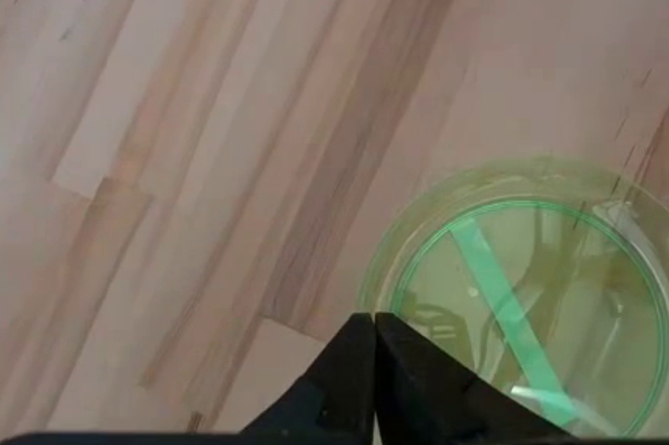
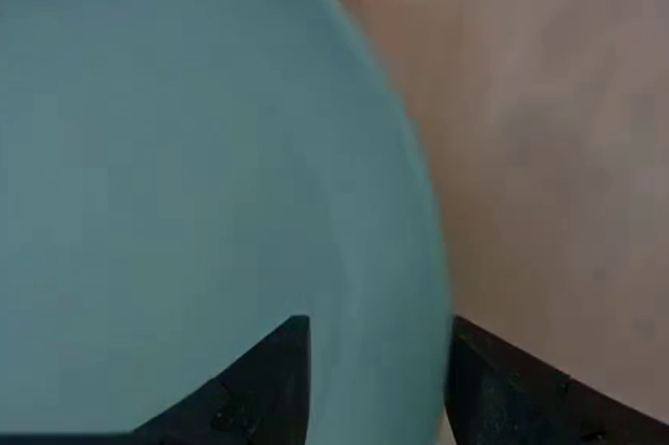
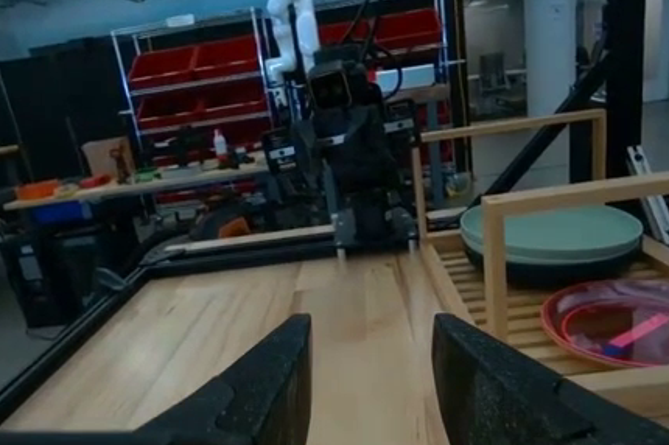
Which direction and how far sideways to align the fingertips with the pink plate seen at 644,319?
Seen from the wrist camera, the pink plate seen at 644,319 is offset from the fingertips by 10.6 in to the right.
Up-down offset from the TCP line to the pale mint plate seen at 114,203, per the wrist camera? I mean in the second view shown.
The gripper's vertical error to the pale mint plate seen at 114,203, expressed in its own frame, is 0.8 in up.
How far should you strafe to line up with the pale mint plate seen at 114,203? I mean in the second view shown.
For the fingers to line up with the pale mint plate seen at 114,203, the hand should shift 2.9 in to the left.
